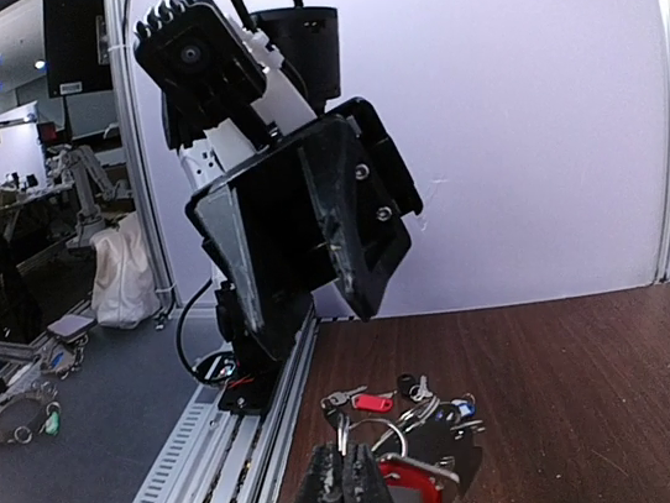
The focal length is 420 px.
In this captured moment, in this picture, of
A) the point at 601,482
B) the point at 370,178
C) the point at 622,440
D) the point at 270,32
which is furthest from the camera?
the point at 622,440

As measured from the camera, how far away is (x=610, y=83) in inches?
22.96

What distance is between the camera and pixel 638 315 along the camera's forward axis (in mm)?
562

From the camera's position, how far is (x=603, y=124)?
0.61 m

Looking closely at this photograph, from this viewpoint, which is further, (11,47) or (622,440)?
(11,47)

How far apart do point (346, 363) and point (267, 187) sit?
45.8 cm

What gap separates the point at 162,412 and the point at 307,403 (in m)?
0.20

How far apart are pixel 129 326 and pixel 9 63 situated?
15.601 feet

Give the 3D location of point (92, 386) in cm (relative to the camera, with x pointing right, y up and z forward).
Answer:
(-38.4, -21.7, 56.8)

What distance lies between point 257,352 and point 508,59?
0.60 m

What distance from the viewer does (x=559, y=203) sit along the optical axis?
0.67 meters

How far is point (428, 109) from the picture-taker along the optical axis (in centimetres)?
64.2

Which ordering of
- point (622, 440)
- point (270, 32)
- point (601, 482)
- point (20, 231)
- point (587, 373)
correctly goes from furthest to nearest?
point (20, 231)
point (587, 373)
point (622, 440)
point (601, 482)
point (270, 32)

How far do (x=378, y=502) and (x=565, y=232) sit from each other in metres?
0.75

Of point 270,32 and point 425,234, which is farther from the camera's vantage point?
point 425,234

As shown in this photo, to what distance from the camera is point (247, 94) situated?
156 millimetres

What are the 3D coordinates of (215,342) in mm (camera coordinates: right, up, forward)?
(-200, -155, 678)

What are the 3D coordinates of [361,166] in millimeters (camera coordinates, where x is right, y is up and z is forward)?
(10, 34, 163)

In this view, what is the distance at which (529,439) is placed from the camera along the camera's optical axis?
39.9 cm

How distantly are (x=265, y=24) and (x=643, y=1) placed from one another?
0.74 meters

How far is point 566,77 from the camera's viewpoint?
0.59m

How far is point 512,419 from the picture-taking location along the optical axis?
0.43 m

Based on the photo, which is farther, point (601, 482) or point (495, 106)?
point (495, 106)
